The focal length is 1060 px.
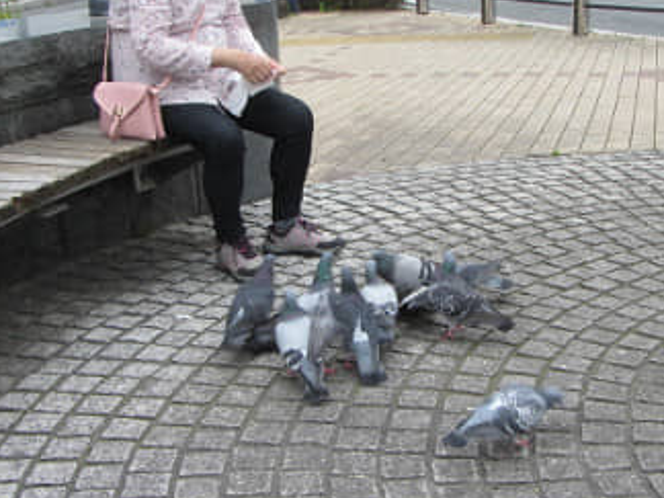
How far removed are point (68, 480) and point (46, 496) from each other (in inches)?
3.7

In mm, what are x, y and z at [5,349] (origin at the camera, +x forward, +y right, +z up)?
(4080, -1230, -378)

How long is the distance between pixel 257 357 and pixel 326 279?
424 millimetres

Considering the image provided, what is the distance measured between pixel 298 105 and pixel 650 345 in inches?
79.8

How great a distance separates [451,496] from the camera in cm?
297

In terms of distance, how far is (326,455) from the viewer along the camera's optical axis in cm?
321

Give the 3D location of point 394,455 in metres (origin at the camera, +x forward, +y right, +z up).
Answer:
(3.20, 0.19, -0.62)

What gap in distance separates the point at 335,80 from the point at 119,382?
6.59 meters

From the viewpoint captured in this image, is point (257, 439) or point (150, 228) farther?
point (150, 228)

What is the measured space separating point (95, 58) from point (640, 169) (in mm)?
3228

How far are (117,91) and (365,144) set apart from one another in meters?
2.95

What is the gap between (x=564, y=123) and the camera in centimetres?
770

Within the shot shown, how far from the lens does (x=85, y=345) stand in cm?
409

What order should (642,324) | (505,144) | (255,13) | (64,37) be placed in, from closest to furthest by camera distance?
1. (642,324)
2. (64,37)
3. (255,13)
4. (505,144)

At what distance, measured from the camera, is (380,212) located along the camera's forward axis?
568 cm

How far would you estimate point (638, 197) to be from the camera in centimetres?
573

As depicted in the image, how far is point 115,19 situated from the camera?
4679mm

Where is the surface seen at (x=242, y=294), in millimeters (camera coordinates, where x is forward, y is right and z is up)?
(3861, -320, -162)

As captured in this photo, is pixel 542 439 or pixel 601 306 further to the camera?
pixel 601 306

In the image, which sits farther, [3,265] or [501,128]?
[501,128]

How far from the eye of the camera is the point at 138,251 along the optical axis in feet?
17.1

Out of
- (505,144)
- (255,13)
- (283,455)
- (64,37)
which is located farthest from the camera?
(505,144)

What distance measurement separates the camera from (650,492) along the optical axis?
9.64 ft
